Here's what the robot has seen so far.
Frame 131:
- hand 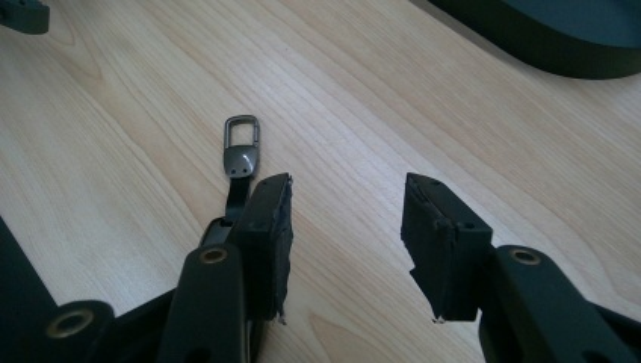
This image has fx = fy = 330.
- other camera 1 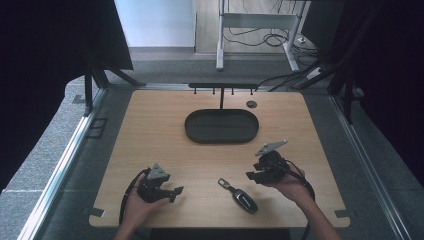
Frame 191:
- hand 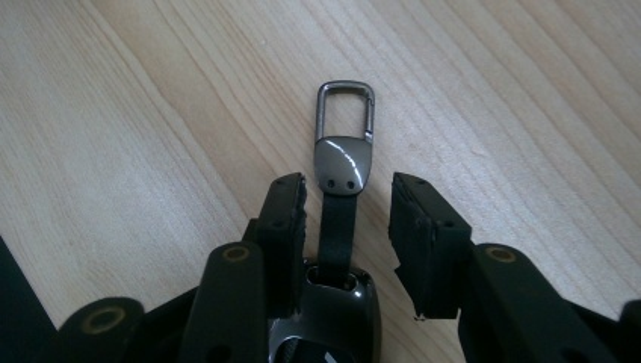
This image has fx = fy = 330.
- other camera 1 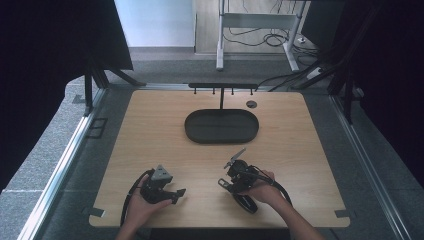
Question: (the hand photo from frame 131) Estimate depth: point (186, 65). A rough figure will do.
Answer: about 23 centimetres

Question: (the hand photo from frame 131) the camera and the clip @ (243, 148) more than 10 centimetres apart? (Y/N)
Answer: Y

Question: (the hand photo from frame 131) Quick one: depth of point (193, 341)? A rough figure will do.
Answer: about 5 centimetres

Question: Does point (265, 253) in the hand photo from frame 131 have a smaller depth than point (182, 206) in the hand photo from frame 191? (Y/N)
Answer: Y

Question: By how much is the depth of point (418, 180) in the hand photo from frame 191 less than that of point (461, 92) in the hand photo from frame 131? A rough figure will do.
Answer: 12 centimetres

